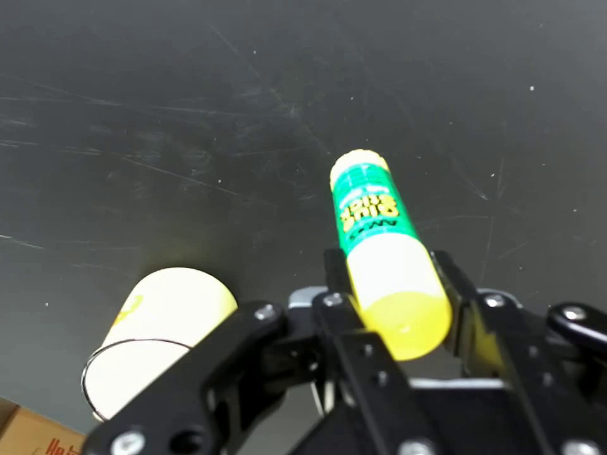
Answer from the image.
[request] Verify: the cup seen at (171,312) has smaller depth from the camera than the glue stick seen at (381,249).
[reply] no
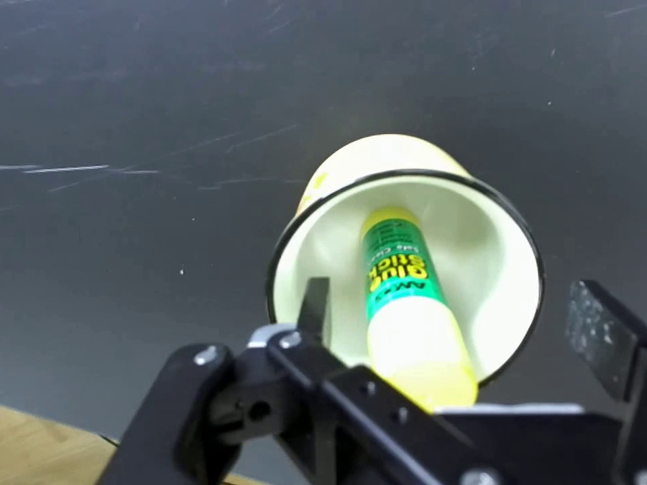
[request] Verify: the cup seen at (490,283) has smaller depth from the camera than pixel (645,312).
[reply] yes
